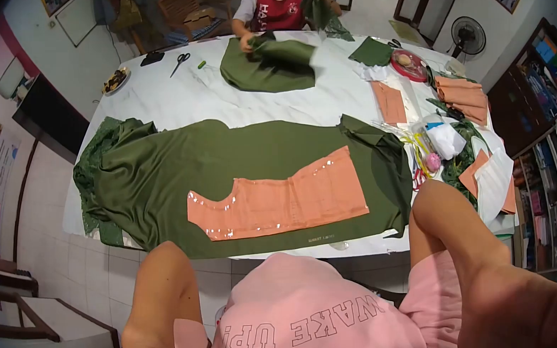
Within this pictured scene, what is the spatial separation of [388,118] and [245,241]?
2.409 feet

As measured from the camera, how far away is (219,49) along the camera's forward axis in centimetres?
104.1

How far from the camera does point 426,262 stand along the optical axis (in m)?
0.21

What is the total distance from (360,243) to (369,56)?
3.075 ft

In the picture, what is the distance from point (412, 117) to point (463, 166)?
1.044ft

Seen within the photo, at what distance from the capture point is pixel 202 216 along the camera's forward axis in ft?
2.29

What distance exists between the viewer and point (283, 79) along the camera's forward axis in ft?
3.03

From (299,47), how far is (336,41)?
0.39 metres

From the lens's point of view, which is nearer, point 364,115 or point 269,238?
point 269,238

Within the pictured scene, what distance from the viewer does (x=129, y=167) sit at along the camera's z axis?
28.56 inches

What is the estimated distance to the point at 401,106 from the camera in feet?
2.72

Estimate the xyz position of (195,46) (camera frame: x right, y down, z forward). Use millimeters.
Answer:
(-508, -778, 1087)

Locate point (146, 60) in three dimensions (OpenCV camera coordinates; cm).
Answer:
(-85.6, -74.2, 107.8)

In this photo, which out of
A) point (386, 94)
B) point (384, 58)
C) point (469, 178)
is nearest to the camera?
point (469, 178)

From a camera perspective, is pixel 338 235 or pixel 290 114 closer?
pixel 338 235

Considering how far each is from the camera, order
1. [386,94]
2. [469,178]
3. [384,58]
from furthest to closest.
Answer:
[384,58] → [386,94] → [469,178]

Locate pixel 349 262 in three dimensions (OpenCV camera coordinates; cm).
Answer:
(43.9, 55.1, 122.9)

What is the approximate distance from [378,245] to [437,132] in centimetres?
52.5

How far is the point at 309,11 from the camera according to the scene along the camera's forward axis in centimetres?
86.5

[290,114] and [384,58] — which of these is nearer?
[290,114]

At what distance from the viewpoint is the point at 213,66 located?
995 mm

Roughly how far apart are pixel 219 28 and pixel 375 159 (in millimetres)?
1927

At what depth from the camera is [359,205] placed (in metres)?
0.68
